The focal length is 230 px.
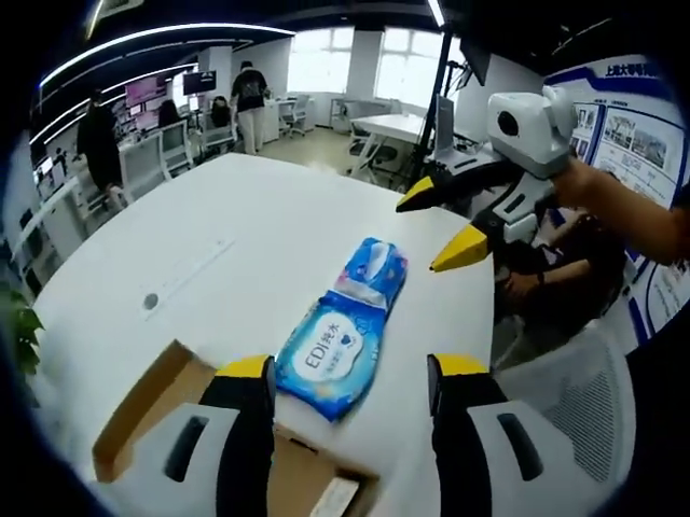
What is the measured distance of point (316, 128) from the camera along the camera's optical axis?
15.140 feet

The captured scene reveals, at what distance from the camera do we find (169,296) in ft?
1.080

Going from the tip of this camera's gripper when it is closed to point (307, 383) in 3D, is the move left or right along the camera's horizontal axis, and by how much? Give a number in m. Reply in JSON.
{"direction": "left", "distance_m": 0.053}

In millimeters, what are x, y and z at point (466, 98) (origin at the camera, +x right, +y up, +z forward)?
(2090, 2915, 3080)

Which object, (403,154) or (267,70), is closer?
(403,154)

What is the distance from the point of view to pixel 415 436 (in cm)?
22.3

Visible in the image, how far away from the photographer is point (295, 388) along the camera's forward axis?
23.5 cm

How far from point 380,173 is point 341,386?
2.552 m

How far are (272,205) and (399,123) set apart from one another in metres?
2.116

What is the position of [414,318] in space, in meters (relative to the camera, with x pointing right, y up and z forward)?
(0.105, -0.106, 0.371)

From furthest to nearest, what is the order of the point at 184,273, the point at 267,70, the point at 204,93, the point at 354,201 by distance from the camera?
the point at 267,70 → the point at 204,93 → the point at 354,201 → the point at 184,273

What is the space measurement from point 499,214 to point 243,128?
3.691m

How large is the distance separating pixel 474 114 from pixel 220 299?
4.660 meters

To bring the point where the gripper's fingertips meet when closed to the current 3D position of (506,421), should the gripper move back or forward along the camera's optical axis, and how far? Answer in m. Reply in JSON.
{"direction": "back", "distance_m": 0.078}

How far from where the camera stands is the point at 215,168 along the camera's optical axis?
0.775m

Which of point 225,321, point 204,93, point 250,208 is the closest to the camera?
point 225,321

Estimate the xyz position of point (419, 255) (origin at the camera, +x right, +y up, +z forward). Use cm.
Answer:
(14.9, 0.1, 49.4)

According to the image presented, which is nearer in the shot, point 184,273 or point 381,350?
point 381,350

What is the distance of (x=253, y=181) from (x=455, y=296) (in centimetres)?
69.0

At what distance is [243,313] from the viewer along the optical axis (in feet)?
1.107

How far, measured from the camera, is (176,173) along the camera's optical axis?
5.591ft

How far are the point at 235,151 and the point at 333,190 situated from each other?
3.307m

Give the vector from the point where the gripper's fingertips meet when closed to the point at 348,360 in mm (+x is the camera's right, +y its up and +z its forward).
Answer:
(-3, -85, 150)

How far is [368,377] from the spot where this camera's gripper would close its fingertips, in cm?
17.6

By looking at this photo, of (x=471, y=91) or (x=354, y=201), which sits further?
(x=471, y=91)

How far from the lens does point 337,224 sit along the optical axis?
0.547 m

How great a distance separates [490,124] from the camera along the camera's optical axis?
156 millimetres
